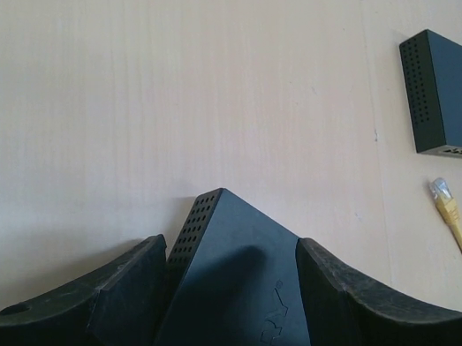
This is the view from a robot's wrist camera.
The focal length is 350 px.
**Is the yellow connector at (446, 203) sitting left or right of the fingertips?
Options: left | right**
right

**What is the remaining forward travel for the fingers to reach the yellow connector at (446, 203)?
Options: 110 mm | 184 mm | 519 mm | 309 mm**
110 mm

